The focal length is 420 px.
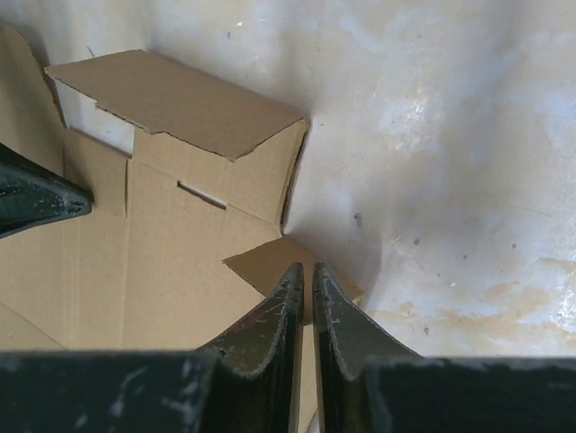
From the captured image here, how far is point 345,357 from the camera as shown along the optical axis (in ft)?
0.229

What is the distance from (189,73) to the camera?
0.182 meters

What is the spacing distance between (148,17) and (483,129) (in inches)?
6.00

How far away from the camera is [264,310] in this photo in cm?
9.9

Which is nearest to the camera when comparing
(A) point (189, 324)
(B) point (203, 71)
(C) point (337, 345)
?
(C) point (337, 345)

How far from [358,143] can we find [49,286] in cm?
25.5

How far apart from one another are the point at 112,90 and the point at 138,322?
6.42 inches

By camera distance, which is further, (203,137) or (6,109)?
(6,109)

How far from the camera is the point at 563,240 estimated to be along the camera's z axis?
14.0 centimetres

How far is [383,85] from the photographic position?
0.500ft

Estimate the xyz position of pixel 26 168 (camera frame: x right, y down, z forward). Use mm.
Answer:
(-131, -24, 219)

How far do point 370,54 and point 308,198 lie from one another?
64 mm

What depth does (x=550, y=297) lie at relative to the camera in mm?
148

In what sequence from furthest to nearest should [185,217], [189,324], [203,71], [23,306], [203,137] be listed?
[23,306] → [189,324] → [185,217] → [203,71] → [203,137]

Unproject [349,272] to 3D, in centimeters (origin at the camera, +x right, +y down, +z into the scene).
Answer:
(2.8, 2.5, 18.7)

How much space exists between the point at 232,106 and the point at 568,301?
14.6cm

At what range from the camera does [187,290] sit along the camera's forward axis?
0.789 ft

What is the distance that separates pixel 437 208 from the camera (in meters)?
0.158

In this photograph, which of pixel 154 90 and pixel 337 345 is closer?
pixel 337 345

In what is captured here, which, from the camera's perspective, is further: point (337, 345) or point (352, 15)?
point (352, 15)

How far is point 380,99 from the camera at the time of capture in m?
0.155

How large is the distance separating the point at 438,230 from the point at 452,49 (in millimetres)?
66

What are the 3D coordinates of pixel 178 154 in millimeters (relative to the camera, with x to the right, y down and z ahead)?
(-53, -31, 210)
